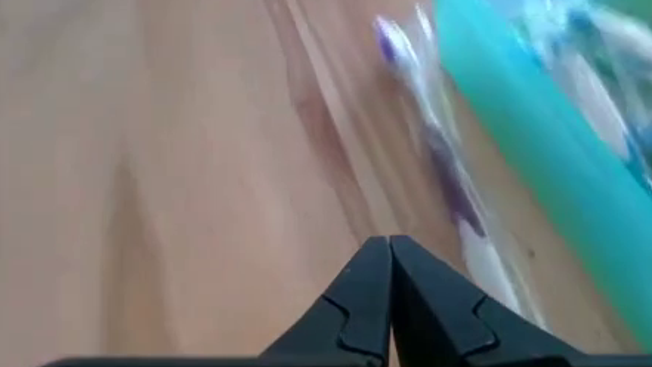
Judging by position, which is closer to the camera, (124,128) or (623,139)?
(623,139)

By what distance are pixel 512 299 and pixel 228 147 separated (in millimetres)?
149

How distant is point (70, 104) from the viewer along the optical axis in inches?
10.60

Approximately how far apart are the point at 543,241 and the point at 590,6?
12.5cm

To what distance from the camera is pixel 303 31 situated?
27.4cm

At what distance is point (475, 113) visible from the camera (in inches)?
9.10

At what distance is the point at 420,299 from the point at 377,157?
0.514 feet

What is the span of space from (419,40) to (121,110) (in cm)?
16.6

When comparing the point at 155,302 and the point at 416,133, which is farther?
the point at 416,133

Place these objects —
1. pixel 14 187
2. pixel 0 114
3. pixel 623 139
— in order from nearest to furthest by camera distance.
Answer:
pixel 623 139, pixel 14 187, pixel 0 114

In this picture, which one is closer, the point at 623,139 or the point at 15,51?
the point at 623,139

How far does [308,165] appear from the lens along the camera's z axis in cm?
23.1

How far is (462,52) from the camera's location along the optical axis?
0.217m

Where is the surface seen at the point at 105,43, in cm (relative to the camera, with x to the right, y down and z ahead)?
(-13.1, -8.4, 28.9)

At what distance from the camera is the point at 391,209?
214mm

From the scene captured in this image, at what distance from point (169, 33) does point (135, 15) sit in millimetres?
31

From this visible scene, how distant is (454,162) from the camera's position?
0.716ft

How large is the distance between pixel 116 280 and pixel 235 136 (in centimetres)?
8.6

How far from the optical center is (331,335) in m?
0.063

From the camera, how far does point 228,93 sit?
258mm

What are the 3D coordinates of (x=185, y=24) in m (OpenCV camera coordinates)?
(-0.084, -0.096, 0.288)

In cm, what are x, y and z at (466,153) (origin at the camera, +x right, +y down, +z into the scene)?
(6.6, -1.4, 22.1)

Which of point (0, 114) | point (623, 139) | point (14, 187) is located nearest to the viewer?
point (623, 139)
